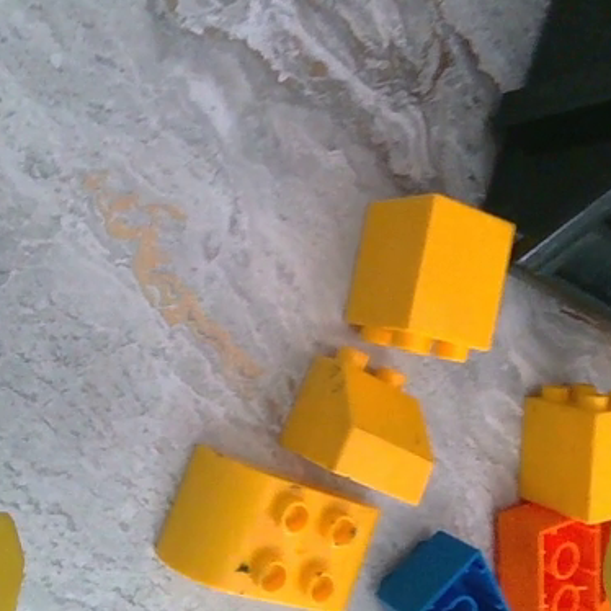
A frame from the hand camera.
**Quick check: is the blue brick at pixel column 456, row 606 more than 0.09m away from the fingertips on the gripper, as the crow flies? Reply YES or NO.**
YES

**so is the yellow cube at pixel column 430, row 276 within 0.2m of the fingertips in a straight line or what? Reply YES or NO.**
YES

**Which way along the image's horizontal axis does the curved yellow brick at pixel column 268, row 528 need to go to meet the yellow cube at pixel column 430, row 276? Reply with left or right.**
Right

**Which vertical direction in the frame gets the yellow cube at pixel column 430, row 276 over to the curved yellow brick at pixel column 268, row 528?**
Down

